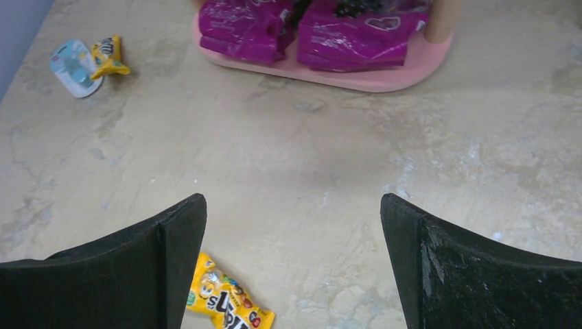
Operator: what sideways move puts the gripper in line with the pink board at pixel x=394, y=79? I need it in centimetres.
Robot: 12.4 centimetres right.
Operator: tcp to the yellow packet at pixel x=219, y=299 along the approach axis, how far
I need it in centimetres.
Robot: About 1.4 centimetres.
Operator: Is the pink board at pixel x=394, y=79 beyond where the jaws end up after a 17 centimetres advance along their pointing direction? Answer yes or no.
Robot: Yes.
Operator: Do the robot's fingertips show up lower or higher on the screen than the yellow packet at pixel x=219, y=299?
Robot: Higher.
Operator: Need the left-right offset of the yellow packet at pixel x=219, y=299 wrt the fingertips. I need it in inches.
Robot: 3.4 inches left.
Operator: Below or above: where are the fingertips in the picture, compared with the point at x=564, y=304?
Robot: Above.
